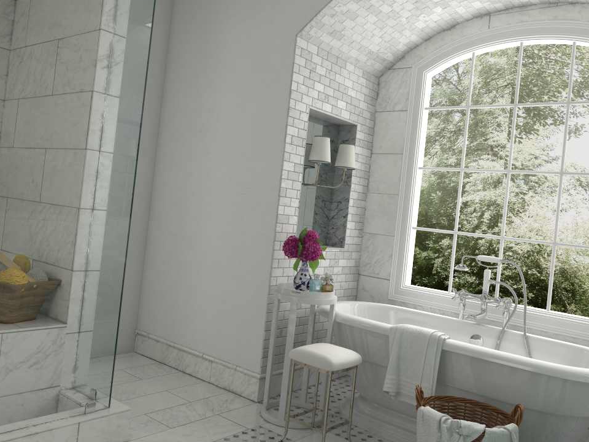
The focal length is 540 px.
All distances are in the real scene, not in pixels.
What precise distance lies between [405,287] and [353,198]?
892 mm

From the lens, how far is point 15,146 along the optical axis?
2.63 metres

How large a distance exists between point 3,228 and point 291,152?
208 centimetres

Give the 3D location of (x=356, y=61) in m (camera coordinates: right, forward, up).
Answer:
(0.53, 4.61, 1.36)

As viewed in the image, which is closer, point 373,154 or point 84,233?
point 84,233

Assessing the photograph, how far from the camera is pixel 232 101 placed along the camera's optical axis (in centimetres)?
442

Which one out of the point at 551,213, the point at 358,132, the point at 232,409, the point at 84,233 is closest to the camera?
the point at 84,233

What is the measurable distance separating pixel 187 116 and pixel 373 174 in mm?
1743

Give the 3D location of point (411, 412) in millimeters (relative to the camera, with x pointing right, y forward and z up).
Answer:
(767, 3601, -1252)

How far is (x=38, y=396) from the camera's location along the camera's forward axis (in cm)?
285

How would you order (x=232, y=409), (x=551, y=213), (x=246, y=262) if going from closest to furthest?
(x=232, y=409) → (x=246, y=262) → (x=551, y=213)

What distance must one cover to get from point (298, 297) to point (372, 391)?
0.85 m

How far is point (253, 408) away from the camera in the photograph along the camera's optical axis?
3944mm

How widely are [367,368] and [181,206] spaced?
6.91 ft

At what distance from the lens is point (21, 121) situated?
8.65 ft

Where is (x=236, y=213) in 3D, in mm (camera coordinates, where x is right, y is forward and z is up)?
(-459, 4315, 62)

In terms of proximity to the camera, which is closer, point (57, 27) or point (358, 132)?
point (57, 27)

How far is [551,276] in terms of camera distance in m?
3.98

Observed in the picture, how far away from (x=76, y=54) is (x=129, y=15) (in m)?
0.41

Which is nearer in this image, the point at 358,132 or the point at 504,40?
the point at 504,40

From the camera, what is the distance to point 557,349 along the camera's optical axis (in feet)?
11.9

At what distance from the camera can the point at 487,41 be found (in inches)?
171

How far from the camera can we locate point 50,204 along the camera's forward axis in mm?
2792
